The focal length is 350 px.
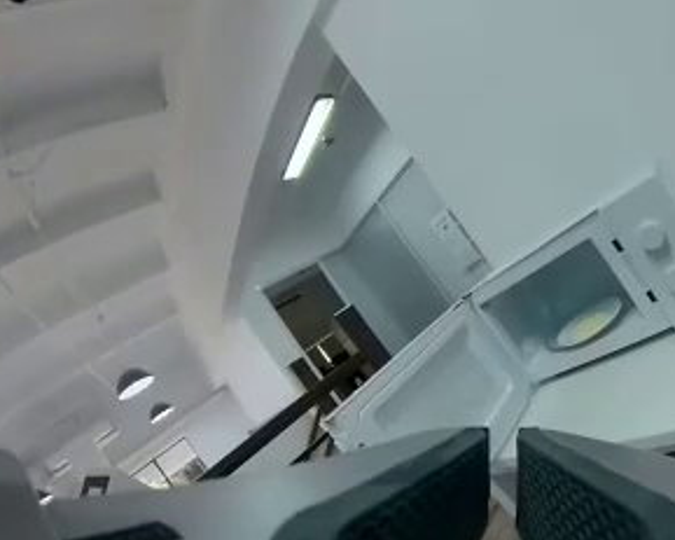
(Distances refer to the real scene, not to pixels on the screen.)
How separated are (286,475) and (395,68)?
1224mm

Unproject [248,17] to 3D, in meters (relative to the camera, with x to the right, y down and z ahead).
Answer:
(-0.503, -1.141, 1.561)

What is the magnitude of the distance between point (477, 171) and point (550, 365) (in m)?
0.626

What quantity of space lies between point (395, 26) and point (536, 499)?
49.13 inches

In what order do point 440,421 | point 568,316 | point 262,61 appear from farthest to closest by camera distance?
point 262,61 → point 568,316 → point 440,421

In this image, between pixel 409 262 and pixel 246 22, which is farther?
pixel 409 262

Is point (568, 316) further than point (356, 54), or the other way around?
point (356, 54)

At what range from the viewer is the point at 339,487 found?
0.075 m

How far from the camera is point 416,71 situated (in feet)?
3.312

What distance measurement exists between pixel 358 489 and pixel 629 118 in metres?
0.893

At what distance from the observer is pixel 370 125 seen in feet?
11.678

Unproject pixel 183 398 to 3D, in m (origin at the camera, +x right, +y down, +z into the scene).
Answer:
(-2.775, 2.157, 6.400)

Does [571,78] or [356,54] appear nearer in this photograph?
[571,78]

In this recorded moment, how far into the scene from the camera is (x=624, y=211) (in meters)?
0.364

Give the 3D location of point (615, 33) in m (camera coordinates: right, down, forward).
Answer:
(0.555, -0.545, 0.519)

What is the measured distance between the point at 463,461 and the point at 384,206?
419.7 centimetres

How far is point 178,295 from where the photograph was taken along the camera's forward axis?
5.946 meters

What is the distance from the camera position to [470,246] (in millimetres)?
3480

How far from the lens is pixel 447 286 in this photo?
3.964 metres

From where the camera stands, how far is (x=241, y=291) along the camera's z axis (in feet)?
12.274

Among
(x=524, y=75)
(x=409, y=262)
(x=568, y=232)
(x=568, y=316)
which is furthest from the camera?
(x=409, y=262)

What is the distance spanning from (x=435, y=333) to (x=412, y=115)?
78.4cm

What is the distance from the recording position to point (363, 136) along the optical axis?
3699 mm
